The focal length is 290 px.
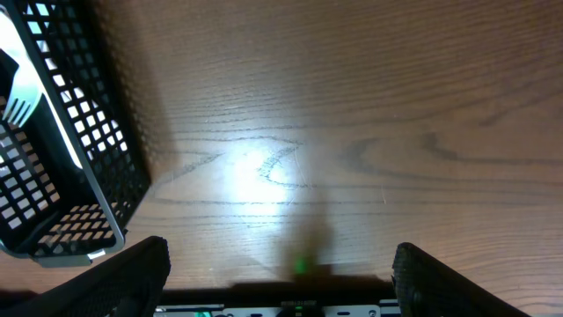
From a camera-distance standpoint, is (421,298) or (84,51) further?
(84,51)

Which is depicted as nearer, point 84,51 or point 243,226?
point 84,51

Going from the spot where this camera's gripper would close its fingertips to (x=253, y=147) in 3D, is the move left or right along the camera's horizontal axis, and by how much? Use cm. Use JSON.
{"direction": "left", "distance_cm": 2.6}

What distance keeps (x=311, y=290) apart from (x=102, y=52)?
1.202ft

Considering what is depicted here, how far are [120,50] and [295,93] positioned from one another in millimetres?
171

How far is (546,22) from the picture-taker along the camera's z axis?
0.23 metres

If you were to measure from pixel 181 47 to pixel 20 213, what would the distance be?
22.7 centimetres

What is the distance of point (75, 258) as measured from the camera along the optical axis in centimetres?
26.5

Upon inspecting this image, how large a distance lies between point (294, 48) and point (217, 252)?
26.3cm

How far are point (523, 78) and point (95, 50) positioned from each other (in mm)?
385

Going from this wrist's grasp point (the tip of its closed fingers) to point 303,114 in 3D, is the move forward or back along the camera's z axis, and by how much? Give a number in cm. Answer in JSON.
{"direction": "forward", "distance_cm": 18.5}

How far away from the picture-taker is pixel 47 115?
0.952ft

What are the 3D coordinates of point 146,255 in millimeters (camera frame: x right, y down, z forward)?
(-38, 29, 82)

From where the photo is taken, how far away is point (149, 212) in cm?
34.8

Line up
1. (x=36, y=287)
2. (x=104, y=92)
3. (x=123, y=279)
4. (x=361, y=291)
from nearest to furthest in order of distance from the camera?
(x=123, y=279), (x=104, y=92), (x=361, y=291), (x=36, y=287)

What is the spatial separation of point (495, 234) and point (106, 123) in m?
0.43

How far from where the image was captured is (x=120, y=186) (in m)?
0.27

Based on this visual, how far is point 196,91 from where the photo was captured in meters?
0.28

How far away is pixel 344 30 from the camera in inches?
9.66

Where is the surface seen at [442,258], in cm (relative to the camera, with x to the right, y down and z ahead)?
(19.7, 12.1, 34.0)

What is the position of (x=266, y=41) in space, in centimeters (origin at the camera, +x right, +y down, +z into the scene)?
(-1.1, -10.3, 25.4)

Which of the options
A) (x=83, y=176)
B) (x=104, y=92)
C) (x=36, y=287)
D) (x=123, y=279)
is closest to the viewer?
(x=123, y=279)

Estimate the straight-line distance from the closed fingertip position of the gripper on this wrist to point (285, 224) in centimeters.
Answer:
24.8

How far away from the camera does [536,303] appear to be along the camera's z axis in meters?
0.36

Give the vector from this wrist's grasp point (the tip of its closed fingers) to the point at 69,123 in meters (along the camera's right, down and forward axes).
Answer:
(-0.155, -0.060, 0.115)

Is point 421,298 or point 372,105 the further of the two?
point 372,105

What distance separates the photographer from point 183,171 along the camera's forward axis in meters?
0.32
